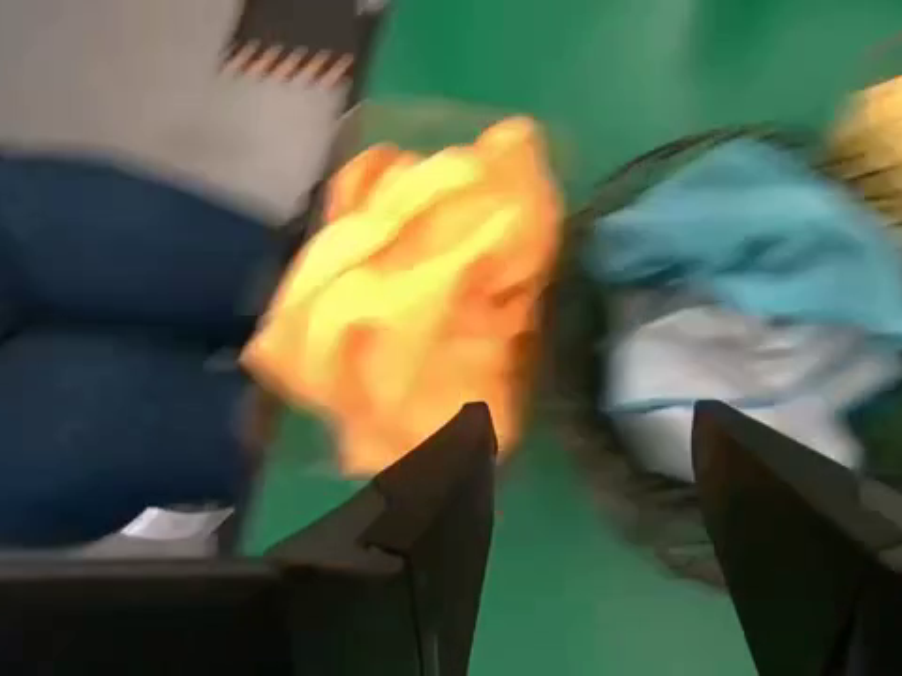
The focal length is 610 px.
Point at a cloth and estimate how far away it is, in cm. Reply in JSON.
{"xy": [393, 338], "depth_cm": 33.0}
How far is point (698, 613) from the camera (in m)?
0.428
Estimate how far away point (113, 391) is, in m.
0.530
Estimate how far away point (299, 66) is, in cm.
148.6
